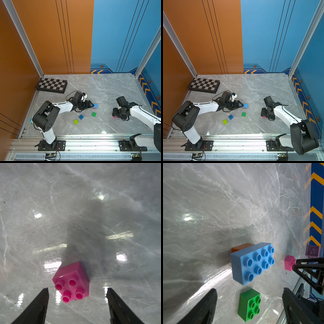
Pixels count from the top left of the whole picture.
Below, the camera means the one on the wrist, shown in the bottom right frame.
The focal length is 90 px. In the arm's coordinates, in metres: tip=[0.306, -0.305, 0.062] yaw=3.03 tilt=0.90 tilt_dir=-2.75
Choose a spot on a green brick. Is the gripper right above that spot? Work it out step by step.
Green brick: at (249, 304)
Going straight down, the gripper lands at: (225, 278)
Gap right in the picture: about 0.029 m
Gap up in the picture: about -0.043 m
Picture right, in the arm's axes = (cos(yaw), sin(yaw)) = (cos(3.03), sin(3.03)) = (-0.994, 0.111)
Picture up, in the arm's axes = (-sin(yaw), cos(yaw)) = (-0.111, -0.994)
Move = gap right * picture right + gap up * picture up = 0.029 * (-0.994, 0.111) + (-0.043) * (-0.111, -0.994) = (-0.024, 0.046) m
New position = tip + move = (0.306, -0.305) + (-0.024, 0.046) = (0.282, -0.259) m
Distance to move = sqrt((-0.024)^2 + 0.046^2) = 0.052 m
Lined up (within 0.02 m)? 0.052 >= 0.02, so no
